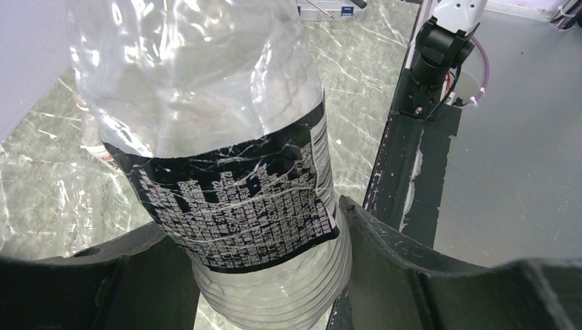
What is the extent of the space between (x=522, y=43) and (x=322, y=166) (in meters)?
0.778

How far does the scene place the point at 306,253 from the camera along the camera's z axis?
0.097 meters

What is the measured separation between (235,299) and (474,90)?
649mm

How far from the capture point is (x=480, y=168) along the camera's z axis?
0.512 meters

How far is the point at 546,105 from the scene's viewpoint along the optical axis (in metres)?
0.561

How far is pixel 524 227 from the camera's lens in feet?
1.535

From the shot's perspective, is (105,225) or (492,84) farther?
(492,84)

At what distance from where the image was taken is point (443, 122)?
55.5cm

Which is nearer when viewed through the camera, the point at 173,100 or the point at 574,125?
the point at 173,100

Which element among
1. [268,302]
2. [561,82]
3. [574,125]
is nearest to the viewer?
[268,302]

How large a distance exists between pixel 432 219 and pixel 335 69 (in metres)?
0.353

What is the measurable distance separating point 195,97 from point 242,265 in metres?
0.051

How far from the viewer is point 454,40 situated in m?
0.459

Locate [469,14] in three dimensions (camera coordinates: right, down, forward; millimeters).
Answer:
(263, -223, 428)

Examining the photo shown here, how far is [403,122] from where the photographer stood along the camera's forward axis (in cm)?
55.9

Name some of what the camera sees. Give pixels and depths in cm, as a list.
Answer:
- black printed label [241, 200]: 7.8 cm

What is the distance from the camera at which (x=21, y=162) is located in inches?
22.16

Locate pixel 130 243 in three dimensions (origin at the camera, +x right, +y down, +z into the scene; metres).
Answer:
(-0.047, 0.022, 0.087)
